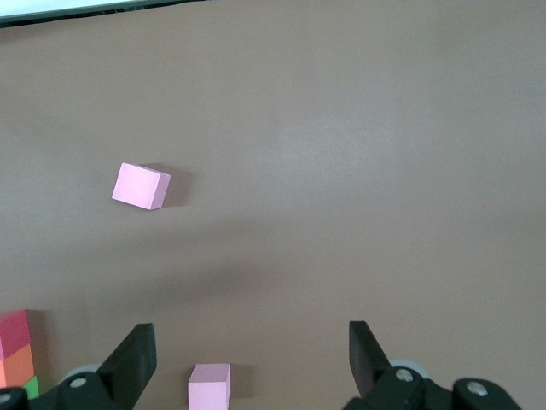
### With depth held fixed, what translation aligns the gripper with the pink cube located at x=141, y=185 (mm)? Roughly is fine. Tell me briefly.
Shift it 194 mm left and 51 mm up.

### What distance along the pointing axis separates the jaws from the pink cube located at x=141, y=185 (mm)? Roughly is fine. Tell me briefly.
About 359 mm, forward only.

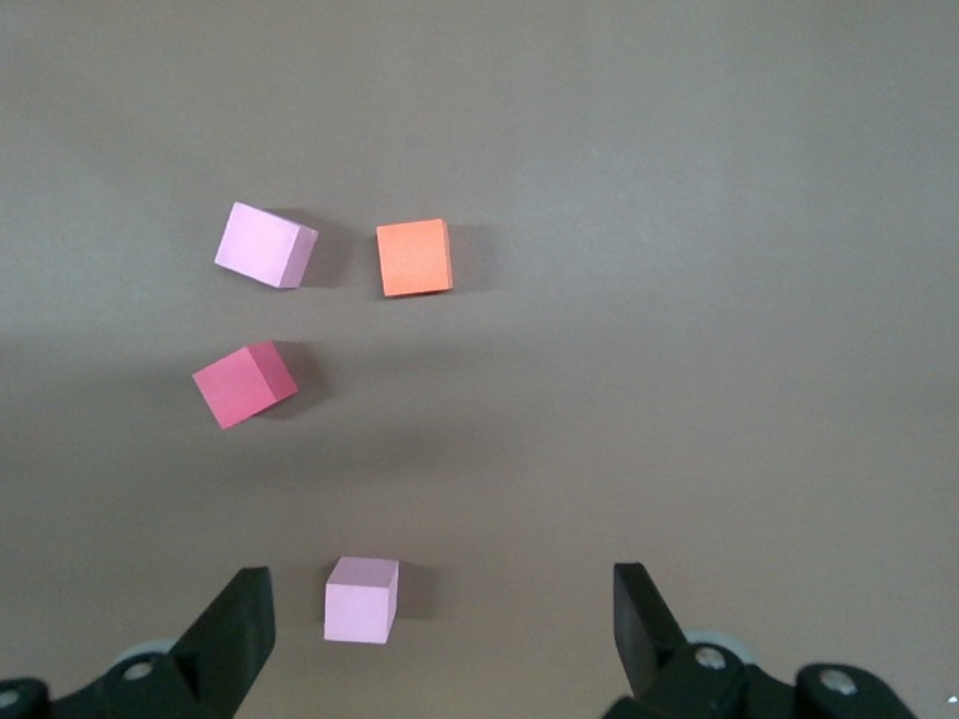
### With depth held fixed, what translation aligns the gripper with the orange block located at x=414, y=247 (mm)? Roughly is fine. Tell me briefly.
Shift it 47 mm left and 119 mm up.

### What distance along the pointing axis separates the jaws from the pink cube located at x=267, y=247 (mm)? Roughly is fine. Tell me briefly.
About 374 mm, forward only.

